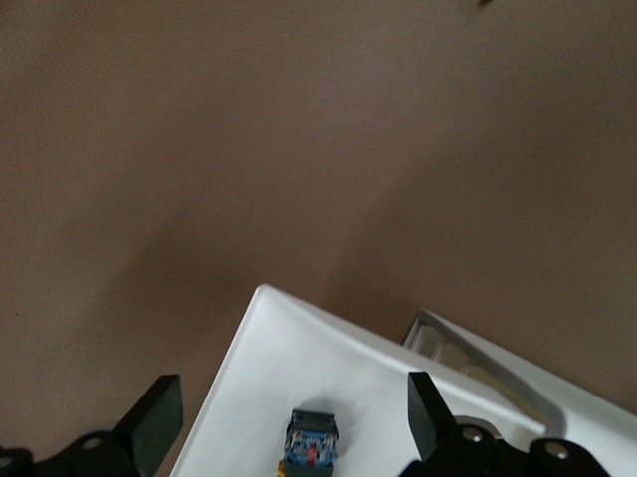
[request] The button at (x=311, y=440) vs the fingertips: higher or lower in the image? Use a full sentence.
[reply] The button at (x=311, y=440) is lower in the image.
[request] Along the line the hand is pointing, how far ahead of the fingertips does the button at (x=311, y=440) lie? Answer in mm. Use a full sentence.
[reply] Ignoring sideways offset, the button at (x=311, y=440) is ahead of the fingertips along the approach axis by 77 millimeters.
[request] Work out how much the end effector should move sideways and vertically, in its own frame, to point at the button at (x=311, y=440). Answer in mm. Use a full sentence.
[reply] The alignment correction needed for the button at (x=311, y=440) in the gripper's frame is 5 millimeters right and 81 millimeters down.
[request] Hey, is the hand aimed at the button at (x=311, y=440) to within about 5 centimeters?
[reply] no
